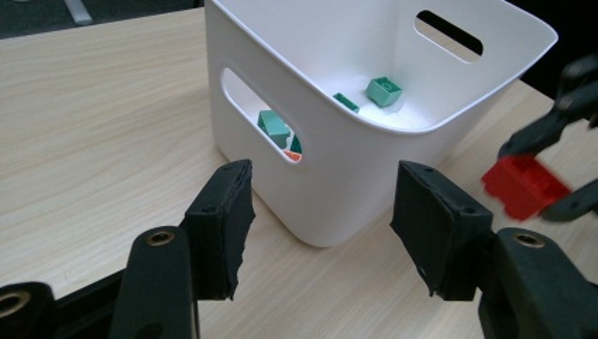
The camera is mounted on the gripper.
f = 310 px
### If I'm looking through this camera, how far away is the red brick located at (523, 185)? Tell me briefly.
The red brick located at (523, 185) is at a depth of 16.3 cm.

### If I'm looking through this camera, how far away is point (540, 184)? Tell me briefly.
Point (540, 184) is at a depth of 16.5 cm.

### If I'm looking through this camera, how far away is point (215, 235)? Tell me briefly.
Point (215, 235) is at a depth of 6.9 cm.

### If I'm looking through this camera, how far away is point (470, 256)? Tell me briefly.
Point (470, 256) is at a depth of 7.3 cm.

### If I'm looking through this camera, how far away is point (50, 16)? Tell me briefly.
Point (50, 16) is at a depth of 139.8 cm.

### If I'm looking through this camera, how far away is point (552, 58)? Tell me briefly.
Point (552, 58) is at a depth of 62.7 cm.

